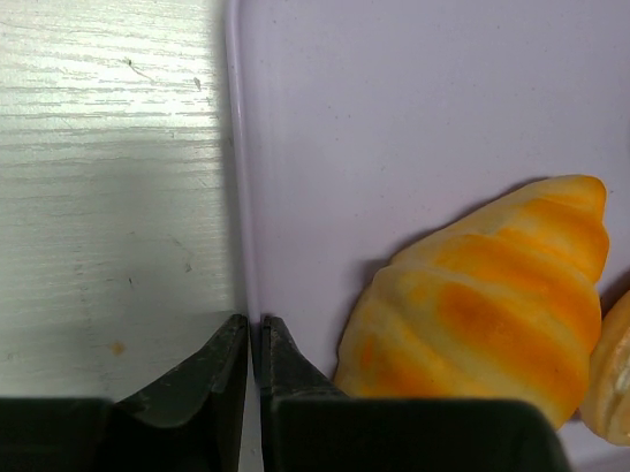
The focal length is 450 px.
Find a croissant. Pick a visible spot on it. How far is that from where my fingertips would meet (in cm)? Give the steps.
Where the fingertips would meet: at (254, 327), depth ~ 14.9 cm
Croissant: at (483, 311), depth ~ 11.8 cm
Ahead = object depth - fingertip depth = 11.8 - 14.9 = -3.1 cm
Right of the fingertips ~ 6.1 cm
Down from the fingertips ~ -0.7 cm
Distance = sqrt(ahead**2 + right**2 + down**2) = sqrt((-3.1)**2 + 6.1**2 + (-0.7)**2) = 6.9 cm
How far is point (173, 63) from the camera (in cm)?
12.5
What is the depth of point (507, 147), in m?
0.157
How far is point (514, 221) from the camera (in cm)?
13.5
